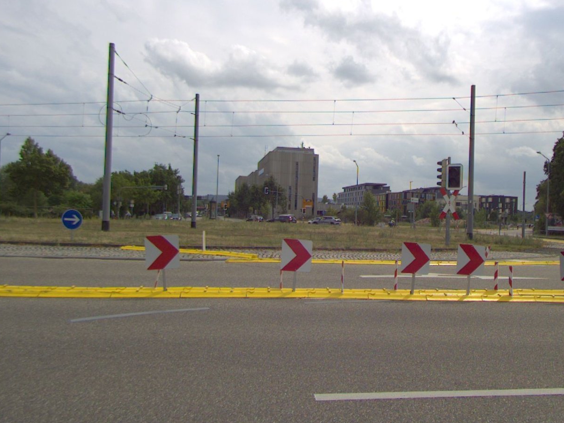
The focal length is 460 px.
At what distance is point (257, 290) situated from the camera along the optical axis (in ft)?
26.9

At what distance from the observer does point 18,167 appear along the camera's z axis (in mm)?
63031

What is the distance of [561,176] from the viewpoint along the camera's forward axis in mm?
64515

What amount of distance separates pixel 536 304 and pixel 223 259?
294 inches

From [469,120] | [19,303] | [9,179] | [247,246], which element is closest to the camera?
[19,303]

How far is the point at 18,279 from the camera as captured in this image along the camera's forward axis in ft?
30.1

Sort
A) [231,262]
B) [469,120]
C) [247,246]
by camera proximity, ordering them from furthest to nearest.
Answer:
[469,120] > [247,246] > [231,262]

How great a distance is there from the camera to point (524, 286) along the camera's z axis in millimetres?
9145

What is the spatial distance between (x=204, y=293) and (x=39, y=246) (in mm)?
8625

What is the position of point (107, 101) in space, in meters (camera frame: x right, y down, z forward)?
(-8.23, -5.04, 23.15)

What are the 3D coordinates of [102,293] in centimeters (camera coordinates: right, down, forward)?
(-272, 121, 745)

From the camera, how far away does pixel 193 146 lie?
3168 cm

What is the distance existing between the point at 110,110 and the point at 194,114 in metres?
8.35

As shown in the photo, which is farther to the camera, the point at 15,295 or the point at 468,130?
the point at 468,130

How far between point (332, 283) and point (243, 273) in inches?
87.2

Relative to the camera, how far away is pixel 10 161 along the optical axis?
2496 inches

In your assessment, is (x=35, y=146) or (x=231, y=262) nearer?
(x=231, y=262)

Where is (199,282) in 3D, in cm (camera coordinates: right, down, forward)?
(-152, 129, 891)

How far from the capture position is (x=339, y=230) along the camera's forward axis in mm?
28768

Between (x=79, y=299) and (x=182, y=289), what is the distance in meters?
1.58

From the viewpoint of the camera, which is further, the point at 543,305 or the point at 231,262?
the point at 231,262

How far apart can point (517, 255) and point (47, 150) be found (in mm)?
65686

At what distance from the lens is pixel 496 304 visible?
7515 millimetres
